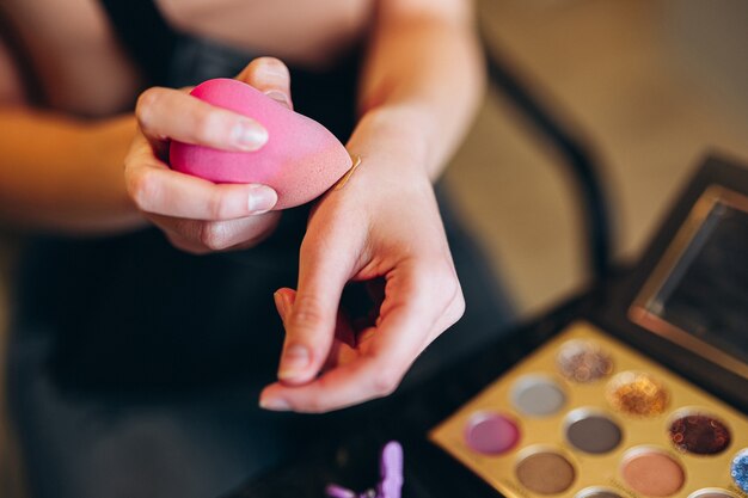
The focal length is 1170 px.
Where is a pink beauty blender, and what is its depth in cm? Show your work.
Location: (282, 153)
Edges: (175, 141), (344, 172)
Size in pixels = sqrt((344 - 175)^2 + (172 - 141)^2) = 172 px
True size ≈ 5.8 cm
Distance from the camera = focal length * true size / size in pixels = 1170 * 5.8 / 172 = 39.5 cm
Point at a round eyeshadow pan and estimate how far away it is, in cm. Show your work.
Location: (637, 394)
Edges: (608, 387), (668, 401)
Size in pixels = sqrt((668 - 608)^2 + (401 - 387)^2) = 62 px
True size ≈ 2.5 cm
Distance from the camera = focal length * true size / size in pixels = 1170 * 2.5 / 62 = 47.2 cm
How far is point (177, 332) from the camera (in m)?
0.60
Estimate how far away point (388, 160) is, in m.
0.43
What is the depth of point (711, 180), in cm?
51.4
